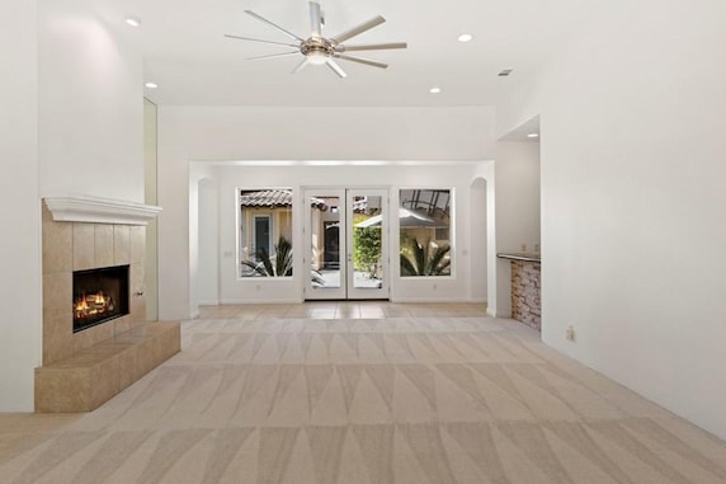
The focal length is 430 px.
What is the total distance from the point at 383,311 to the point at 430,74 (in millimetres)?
3669

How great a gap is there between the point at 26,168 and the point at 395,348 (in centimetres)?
353

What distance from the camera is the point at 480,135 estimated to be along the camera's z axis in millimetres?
6387

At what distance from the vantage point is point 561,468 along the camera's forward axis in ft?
7.25

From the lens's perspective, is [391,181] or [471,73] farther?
[391,181]

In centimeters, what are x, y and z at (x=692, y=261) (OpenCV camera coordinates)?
(205, 12, 272)

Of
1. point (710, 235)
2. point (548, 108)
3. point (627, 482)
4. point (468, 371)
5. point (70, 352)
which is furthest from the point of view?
point (548, 108)

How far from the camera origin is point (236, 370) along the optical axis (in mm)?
3847

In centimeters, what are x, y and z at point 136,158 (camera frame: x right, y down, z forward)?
(-228, -84, 428)

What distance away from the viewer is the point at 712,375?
2584mm

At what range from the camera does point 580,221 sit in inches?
160

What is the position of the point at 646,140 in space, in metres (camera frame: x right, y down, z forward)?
(2.05, -0.73, 3.14)

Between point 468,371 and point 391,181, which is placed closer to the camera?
point 468,371

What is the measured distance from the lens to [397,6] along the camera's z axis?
3.58 meters

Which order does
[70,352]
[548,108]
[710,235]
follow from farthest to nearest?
[548,108] > [70,352] > [710,235]

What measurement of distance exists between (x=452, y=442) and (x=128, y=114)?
4.05 m

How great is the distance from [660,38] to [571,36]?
1.26 metres

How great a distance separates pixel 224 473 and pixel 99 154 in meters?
2.88

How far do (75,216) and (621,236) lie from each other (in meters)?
4.17

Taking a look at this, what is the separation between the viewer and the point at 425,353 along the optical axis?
14.3ft

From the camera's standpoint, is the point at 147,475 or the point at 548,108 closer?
the point at 147,475

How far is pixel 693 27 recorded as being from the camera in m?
2.71

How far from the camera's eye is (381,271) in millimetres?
8265
